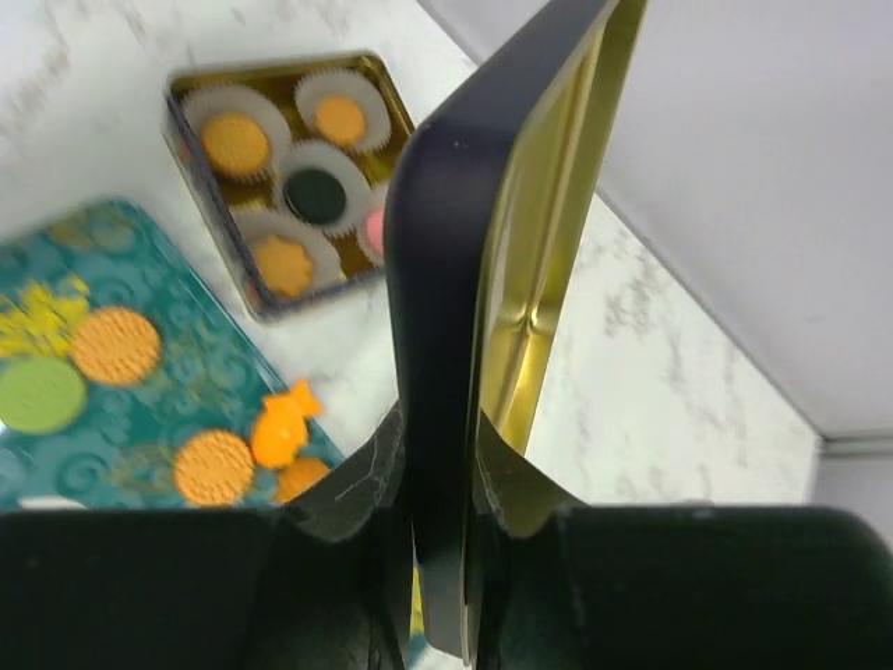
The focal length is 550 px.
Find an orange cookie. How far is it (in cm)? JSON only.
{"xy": [116, 345], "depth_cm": 33.3}
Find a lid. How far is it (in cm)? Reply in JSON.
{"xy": [494, 180], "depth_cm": 7.3}
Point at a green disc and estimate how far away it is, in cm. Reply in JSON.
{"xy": [42, 390], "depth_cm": 31.3}
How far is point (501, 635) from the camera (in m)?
0.063
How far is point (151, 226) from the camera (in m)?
0.362
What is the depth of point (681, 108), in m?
0.516
